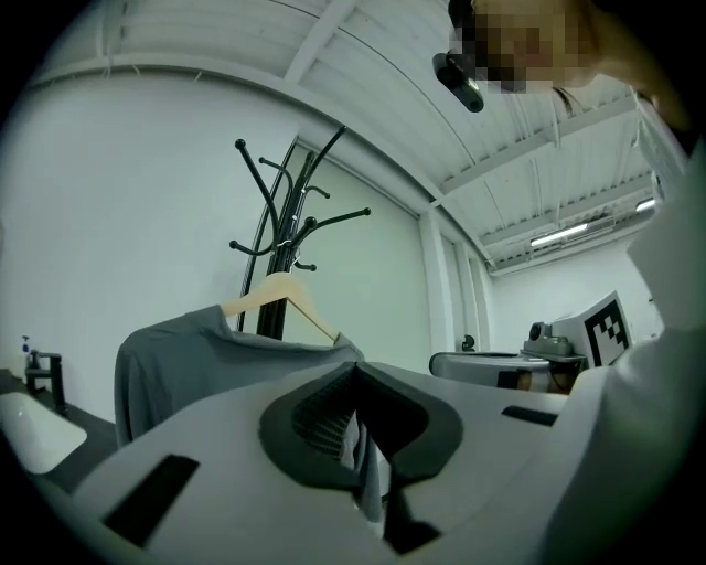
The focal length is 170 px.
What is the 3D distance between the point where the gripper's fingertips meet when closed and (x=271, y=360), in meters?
0.177

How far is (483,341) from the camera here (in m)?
2.366

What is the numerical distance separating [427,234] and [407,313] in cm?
100.0

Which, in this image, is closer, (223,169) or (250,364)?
(250,364)

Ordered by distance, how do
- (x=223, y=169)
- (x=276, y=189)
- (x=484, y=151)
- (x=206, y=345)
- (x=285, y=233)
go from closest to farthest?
(x=206, y=345), (x=285, y=233), (x=223, y=169), (x=276, y=189), (x=484, y=151)

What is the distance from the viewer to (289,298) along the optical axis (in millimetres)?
280

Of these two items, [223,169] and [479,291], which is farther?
[479,291]

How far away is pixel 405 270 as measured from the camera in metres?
1.488

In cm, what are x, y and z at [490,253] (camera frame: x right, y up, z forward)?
(303.8, 64.5, 302.9)

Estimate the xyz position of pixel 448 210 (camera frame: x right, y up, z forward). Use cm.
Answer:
(126.5, 95.6, 191.9)

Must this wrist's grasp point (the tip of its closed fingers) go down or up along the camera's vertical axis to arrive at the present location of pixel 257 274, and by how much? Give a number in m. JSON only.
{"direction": "up", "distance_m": 0.093}

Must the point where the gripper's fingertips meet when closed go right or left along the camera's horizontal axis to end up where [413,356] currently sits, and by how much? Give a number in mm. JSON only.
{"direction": "right", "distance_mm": 506}

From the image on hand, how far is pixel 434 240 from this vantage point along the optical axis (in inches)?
66.96

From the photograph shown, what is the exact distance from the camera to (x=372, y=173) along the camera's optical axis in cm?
138.9

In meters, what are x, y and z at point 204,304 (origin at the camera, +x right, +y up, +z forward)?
(-0.540, -0.079, 0.487)

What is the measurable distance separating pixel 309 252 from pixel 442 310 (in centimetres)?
131.8

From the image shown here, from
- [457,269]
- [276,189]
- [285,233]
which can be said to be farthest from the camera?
[457,269]

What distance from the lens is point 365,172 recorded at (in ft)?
4.524

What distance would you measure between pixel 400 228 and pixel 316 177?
95.4cm

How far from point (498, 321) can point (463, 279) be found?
7.602 ft

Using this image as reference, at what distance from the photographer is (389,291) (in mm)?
1294

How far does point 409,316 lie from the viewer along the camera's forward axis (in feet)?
4.549

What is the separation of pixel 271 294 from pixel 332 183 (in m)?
1.218

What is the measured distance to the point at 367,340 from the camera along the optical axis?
106.0 centimetres

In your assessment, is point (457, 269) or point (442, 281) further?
point (457, 269)

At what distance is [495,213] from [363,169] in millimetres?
2281

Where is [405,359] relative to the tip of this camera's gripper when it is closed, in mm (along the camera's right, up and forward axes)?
(418, -568, 1129)
